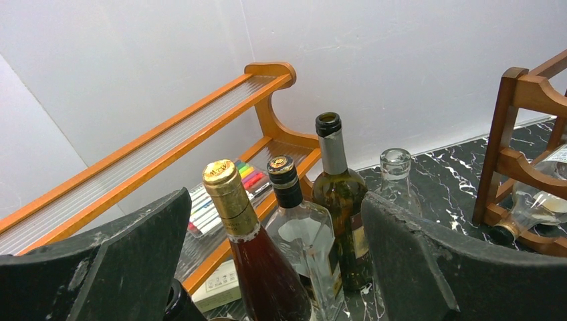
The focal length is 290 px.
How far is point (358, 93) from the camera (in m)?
0.62
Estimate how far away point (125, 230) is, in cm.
9.1
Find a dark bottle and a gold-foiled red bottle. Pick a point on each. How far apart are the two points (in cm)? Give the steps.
Dark bottle: at (339, 185), depth ≈ 34.9 cm
Gold-foiled red bottle: at (274, 294), depth ≈ 28.8 cm
Difference across the image ≈ 13.0 cm
Depth difference = 34.9 − 28.8 = 6.1 cm
Total distance = √(difference across the image² + depth difference²) = √(13.0² + 6.1²) = 14.4 cm
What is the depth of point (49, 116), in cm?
56.0
